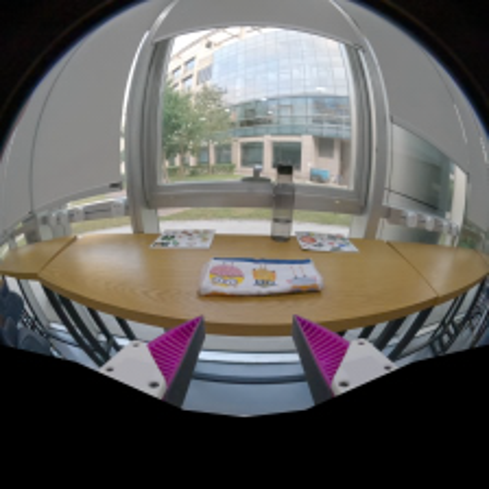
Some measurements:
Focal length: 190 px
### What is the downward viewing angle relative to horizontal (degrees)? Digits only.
26

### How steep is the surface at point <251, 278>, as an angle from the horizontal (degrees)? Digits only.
1

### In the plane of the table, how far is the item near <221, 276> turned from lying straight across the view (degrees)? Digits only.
2

